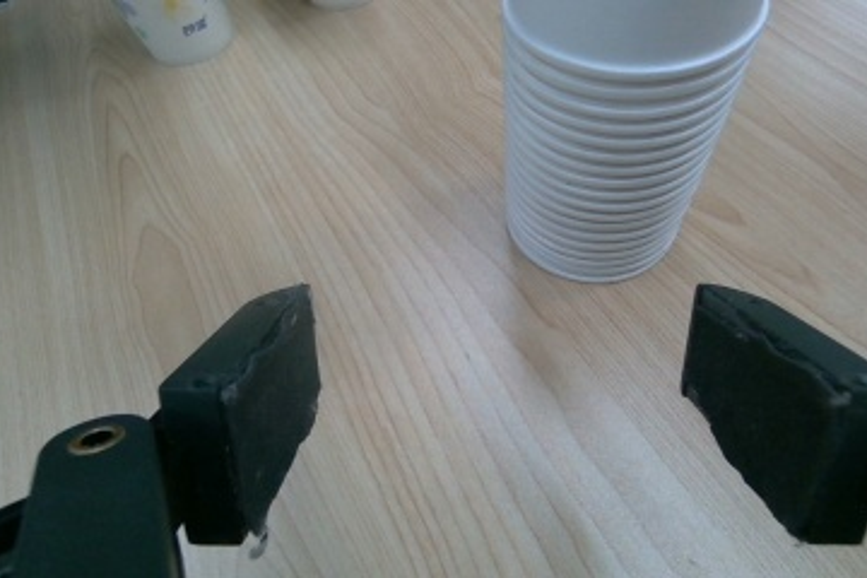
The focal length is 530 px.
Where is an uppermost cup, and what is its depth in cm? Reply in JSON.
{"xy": [603, 39], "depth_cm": 12.8}
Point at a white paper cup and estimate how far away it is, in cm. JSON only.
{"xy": [181, 30], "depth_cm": 29.7}
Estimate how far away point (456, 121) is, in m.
0.27
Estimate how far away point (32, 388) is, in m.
0.20
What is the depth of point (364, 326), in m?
0.21
